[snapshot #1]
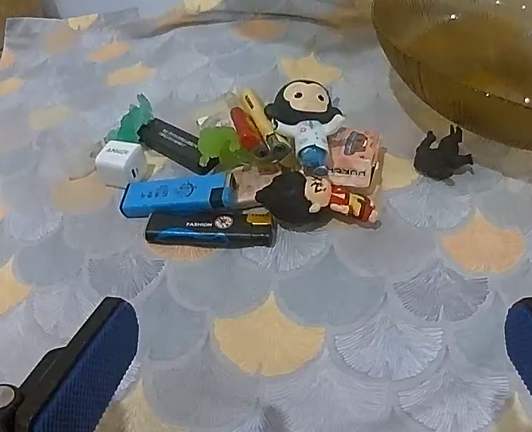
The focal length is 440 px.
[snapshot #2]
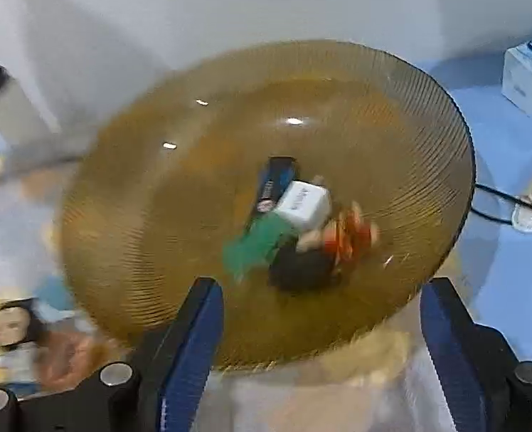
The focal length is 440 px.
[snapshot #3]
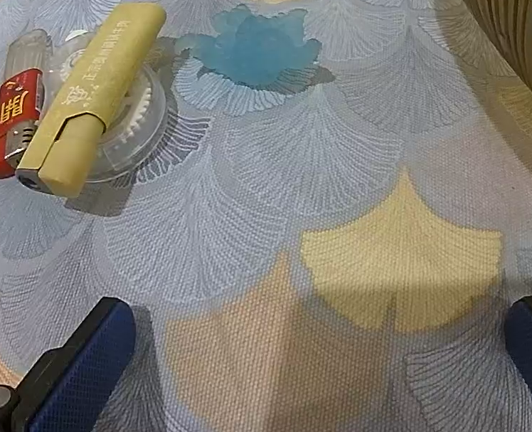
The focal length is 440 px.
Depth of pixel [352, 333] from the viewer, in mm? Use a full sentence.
The depth of pixel [352, 333] is 111 millimetres.
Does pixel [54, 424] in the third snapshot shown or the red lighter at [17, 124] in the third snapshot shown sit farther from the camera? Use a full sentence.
Comparing pixel [54, 424] in the third snapshot shown with the red lighter at [17, 124] in the third snapshot shown, the object at greater depth is the red lighter at [17, 124] in the third snapshot shown.
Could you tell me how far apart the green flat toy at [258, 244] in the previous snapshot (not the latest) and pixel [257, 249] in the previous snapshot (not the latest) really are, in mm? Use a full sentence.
The estimated distance from pixel [257, 249] in the previous snapshot (not the latest) to the green flat toy at [258, 244] in the previous snapshot (not the latest) is 3 millimetres.
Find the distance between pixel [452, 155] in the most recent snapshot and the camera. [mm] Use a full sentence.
Along the camera's viewing axis, pixel [452, 155] in the most recent snapshot is 131 millimetres out.
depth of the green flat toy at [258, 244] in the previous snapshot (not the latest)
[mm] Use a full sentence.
From the lens, the green flat toy at [258, 244] in the previous snapshot (not the latest) is about 297 millimetres away.
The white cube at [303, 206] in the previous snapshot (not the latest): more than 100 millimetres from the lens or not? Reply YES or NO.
YES.
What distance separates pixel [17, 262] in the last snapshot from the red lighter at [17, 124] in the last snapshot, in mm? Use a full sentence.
A string stretched from pixel [17, 262] in the last snapshot to the red lighter at [17, 124] in the last snapshot would measure 54 millimetres.
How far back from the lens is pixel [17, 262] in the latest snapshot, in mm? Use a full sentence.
From the look of it, pixel [17, 262] in the latest snapshot is 131 millimetres from the camera.
